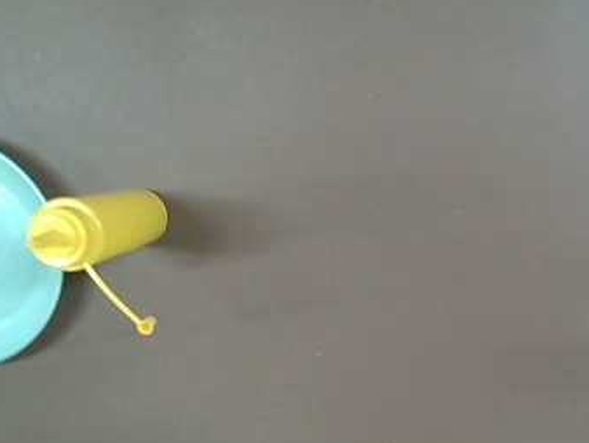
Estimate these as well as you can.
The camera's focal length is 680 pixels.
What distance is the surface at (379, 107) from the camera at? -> ~555mm
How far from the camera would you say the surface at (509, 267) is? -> ~555mm
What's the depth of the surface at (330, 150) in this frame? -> ~564mm
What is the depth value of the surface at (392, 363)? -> ~578mm
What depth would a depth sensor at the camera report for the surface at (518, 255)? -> ~553mm
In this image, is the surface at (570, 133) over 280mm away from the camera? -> yes
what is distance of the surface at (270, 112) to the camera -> ~567mm
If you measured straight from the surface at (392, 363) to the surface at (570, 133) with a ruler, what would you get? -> ~246mm
